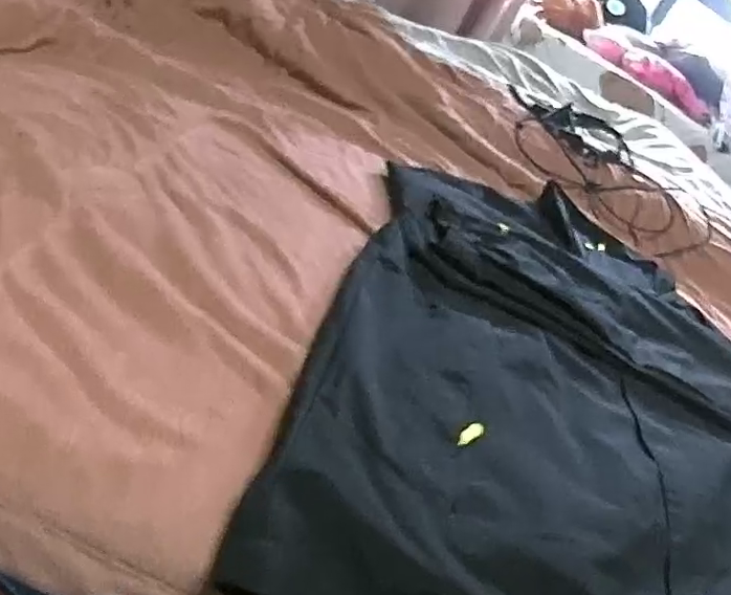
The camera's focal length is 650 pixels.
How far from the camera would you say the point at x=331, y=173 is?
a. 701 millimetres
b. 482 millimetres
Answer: a
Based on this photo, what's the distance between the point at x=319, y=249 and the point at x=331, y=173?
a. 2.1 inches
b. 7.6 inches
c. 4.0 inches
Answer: b
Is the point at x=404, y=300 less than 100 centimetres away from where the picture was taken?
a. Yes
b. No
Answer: a
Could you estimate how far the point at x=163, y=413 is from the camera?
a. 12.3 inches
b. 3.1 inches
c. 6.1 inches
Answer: a
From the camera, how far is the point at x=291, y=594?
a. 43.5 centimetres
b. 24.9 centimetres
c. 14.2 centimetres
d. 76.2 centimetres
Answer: b
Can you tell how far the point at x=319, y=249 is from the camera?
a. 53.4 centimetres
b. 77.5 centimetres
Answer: a
